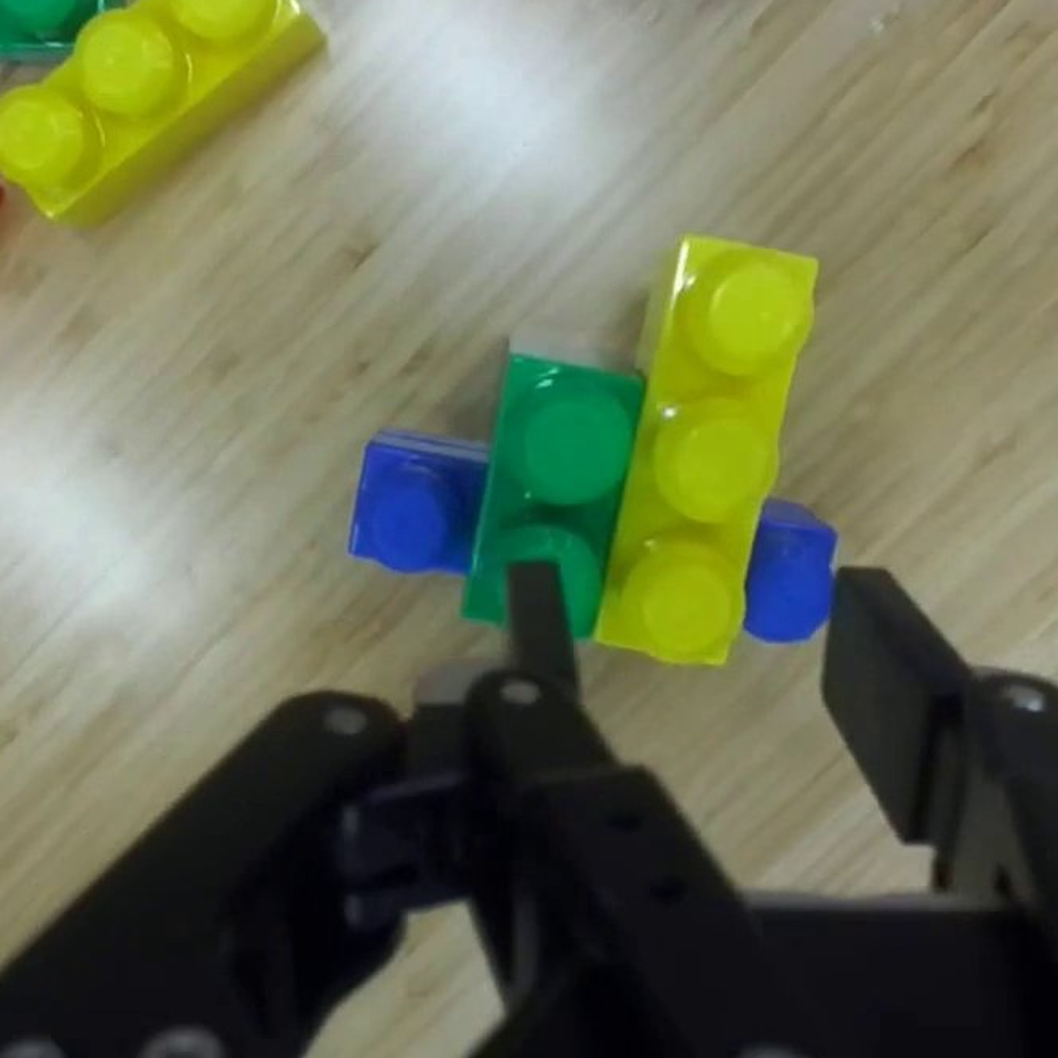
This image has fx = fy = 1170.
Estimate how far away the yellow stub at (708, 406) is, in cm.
24.9
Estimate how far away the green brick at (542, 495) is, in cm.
25.7
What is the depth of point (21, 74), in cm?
36.3
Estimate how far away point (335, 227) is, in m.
0.368
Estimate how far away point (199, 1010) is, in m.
0.083
